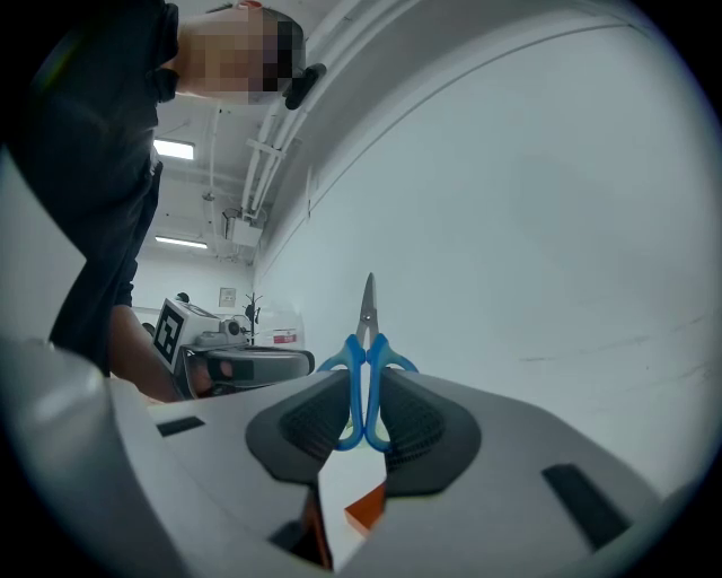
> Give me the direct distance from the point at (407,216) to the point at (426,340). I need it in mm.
437
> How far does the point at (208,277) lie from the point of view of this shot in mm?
3840
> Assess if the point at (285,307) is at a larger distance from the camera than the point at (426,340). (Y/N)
Y.
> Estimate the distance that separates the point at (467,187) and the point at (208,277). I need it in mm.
5837
